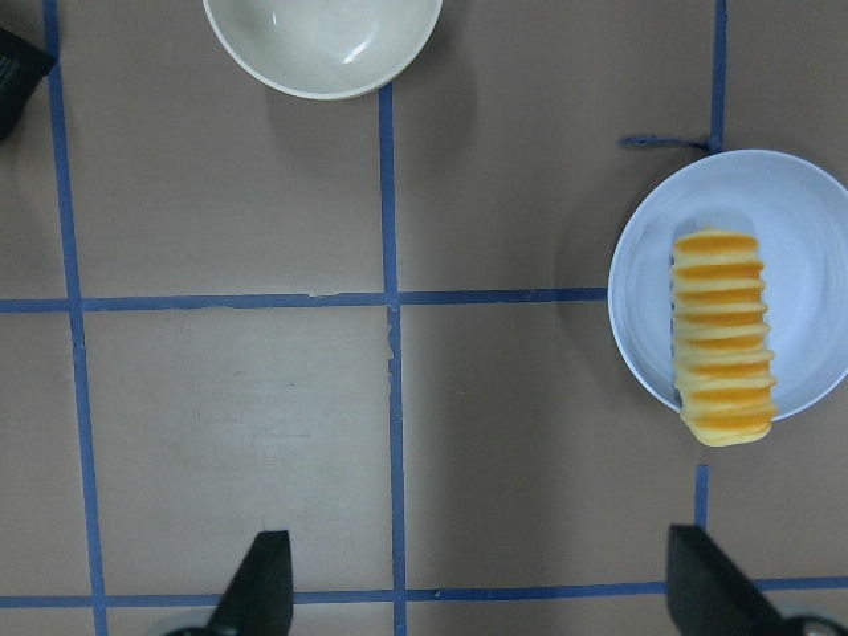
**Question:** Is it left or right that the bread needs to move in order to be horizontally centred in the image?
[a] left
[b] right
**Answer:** [a]

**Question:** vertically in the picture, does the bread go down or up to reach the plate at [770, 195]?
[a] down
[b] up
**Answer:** [b]

